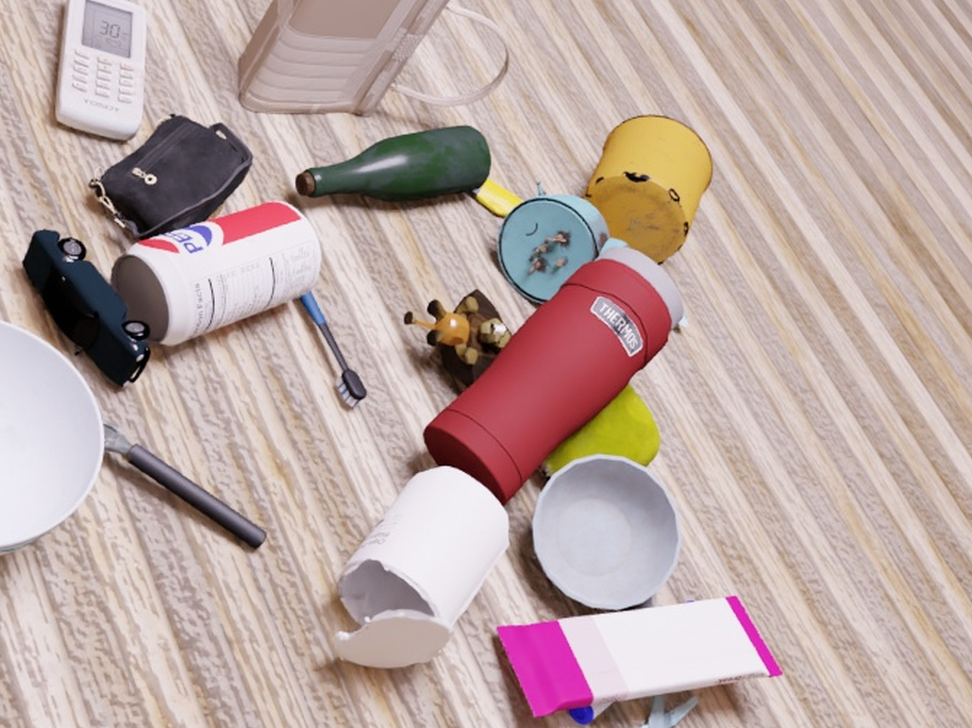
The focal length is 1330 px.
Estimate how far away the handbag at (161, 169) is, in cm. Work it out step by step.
Endpoints: (117, 223), (231, 130)
Actual span ~ 10.4 cm
Apparent span = sqrt((231 - 117)**2 + (223 - 130)**2) = 147 px
Distance = focal length * actual span / apparent span = 1330 * 10.4 / 147 = 94.1 cm
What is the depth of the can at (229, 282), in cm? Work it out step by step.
Endpoints: (125, 305), (315, 234)
Actual span ~ 13.7 cm
Apparent span = sqrt((315 - 125)**2 + (305 - 234)**2) = 203 px
Distance = focal length * actual span / apparent span = 1330 * 13.7 / 203 = 89.8 cm
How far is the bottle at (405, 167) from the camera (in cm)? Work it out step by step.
Endpoints: (296, 180), (490, 156)
Actual span ~ 15.5 cm
Apparent span = sqrt((490 - 296)**2 + (180 - 156)**2) = 195 px
Distance = focal length * actual span / apparent span = 1330 * 15.5 / 195 = 105.7 cm
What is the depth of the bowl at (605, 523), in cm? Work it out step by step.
Endpoints: (605, 455), (605, 611)
Actual span ~ 10.9 cm
Apparent span = 611 - 455 = 156 px
Distance = focal length * actual span / apparent span = 1330 * 10.9 / 156 = 92.9 cm
